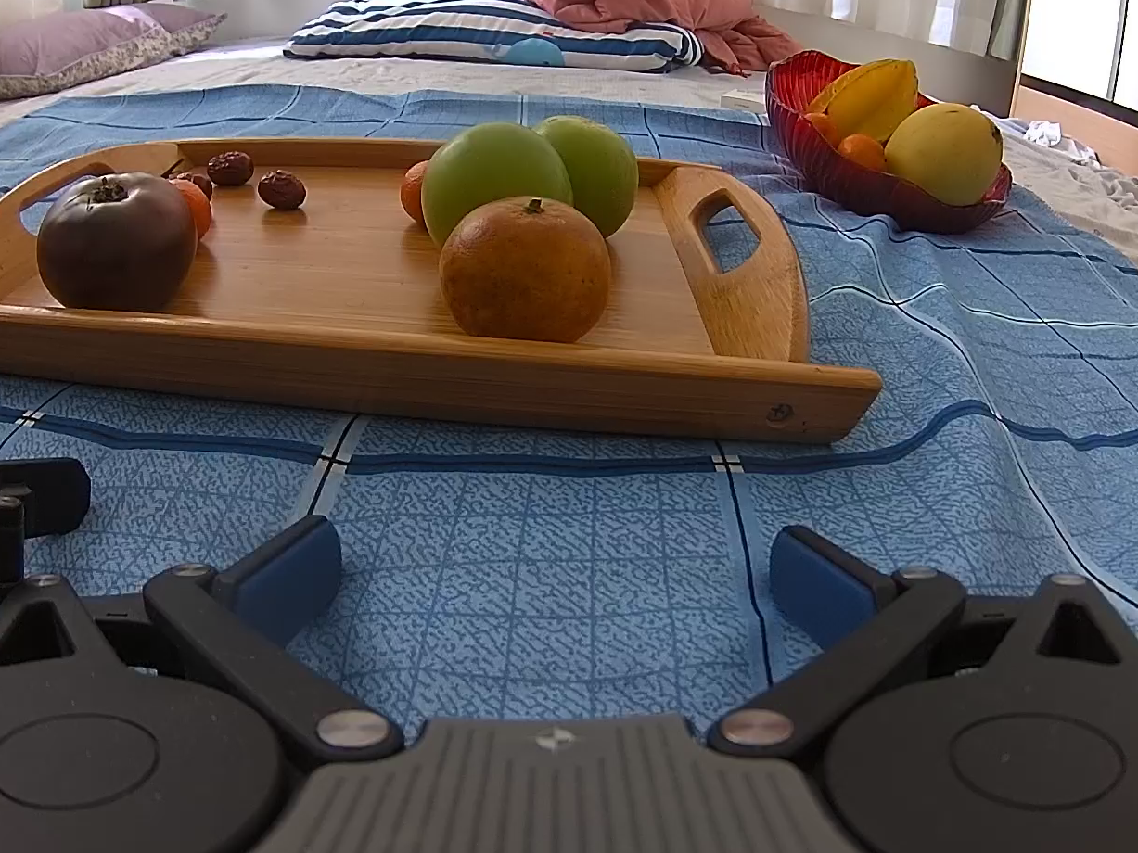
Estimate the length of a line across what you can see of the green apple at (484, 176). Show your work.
Actual span ≈ 5.3 cm
Edge pixels: (422, 196), (557, 154)
Apparent span = √((557 - 422)² + (196 - 154)²) = 141 px
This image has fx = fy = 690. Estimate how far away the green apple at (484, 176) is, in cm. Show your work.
Depth = focal length · actual span / apparent span = 690 · 5.3 / 141 = 25.9 cm
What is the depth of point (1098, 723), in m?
0.045
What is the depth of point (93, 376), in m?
0.190
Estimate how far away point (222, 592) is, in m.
0.088
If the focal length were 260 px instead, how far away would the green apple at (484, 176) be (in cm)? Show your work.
Depth = focal length · actual span / apparent span = 260 · 5.3 / 141 = 9.8 cm
